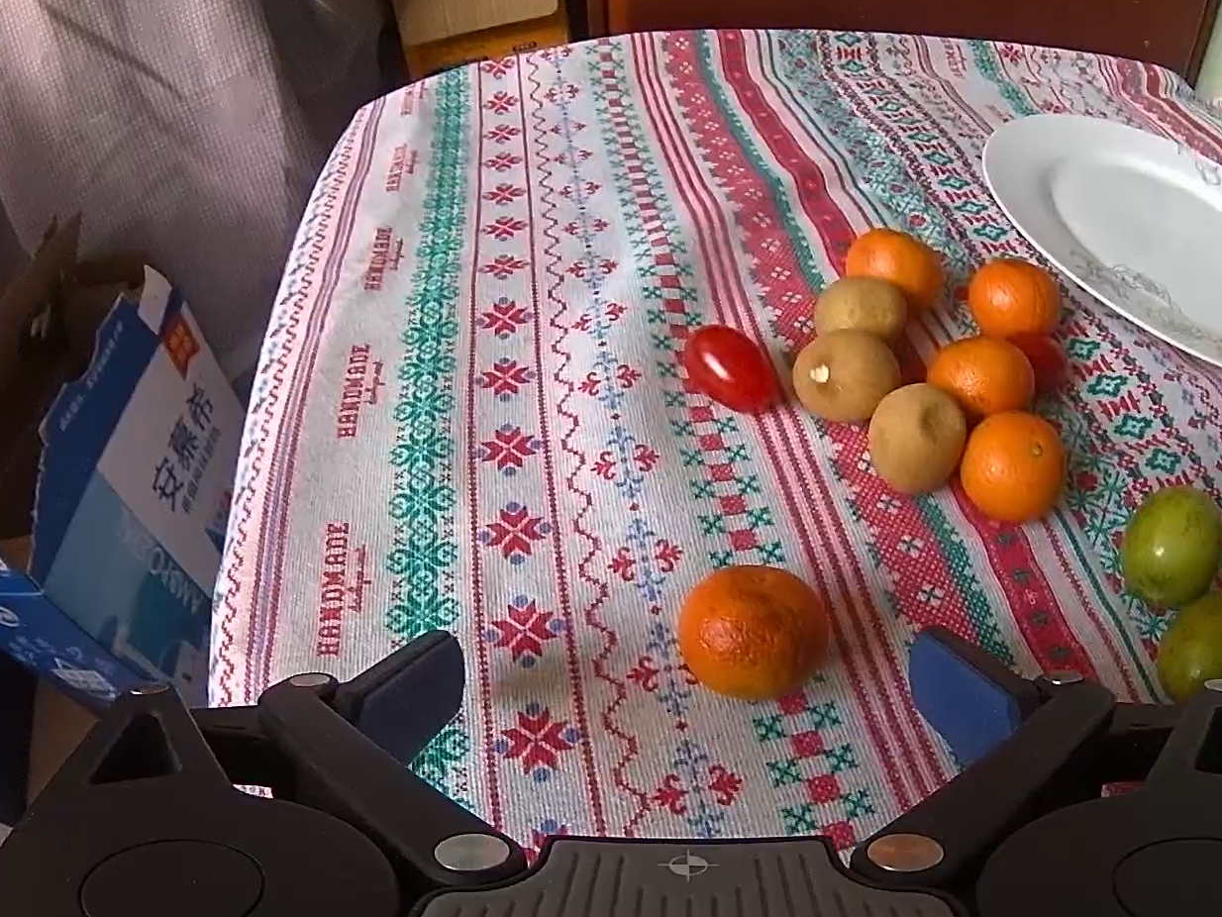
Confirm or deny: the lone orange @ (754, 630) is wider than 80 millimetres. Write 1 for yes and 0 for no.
0
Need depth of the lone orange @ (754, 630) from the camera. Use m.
~0.142 metres
